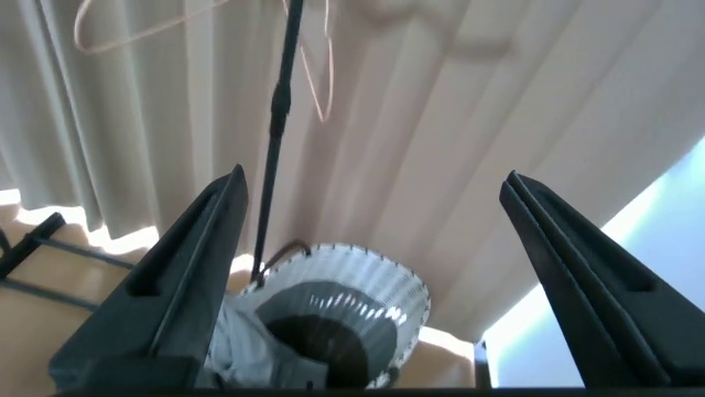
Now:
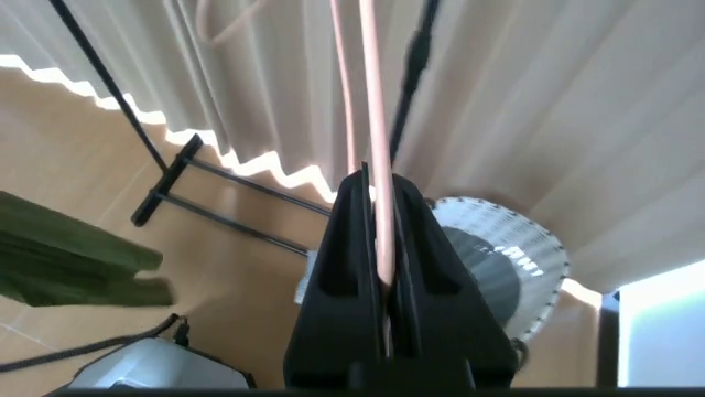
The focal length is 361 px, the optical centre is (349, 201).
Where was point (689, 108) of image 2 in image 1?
[488, 162]
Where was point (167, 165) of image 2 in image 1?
[12, 245]
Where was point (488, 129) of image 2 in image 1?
[353, 189]
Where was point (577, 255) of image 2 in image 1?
[447, 305]
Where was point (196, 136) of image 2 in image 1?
[57, 214]
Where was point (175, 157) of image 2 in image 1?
[24, 236]
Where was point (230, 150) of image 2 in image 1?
[102, 225]
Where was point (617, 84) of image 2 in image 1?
[439, 144]
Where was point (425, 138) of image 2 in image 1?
[302, 201]
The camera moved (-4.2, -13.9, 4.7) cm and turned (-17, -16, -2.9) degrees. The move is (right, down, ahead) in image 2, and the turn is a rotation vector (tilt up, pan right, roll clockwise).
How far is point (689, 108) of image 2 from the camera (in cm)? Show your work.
Same point in image 1: (488, 162)
Lens distortion: too large to triangulate
Depth by eye ≈ 63.8 cm
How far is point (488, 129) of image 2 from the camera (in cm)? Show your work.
Same point in image 1: (353, 189)
Lens distortion: small
Without the rotation = (353, 189) rotated by (17, 16, 2.9) degrees = (465, 77)
Disparity in y = 77 − 129 = -52 px
Pixels from centre = 77 − 201 = -124 px
Depth = (focal length × move down − pixels from centre × move ahead) / disparity = (361 × (-13.9) − (-124) × 4.7) / (-52) = (-5017.9 − (-582.8)) / (-52) = -4435.1 / (-52) = 85.3 cm
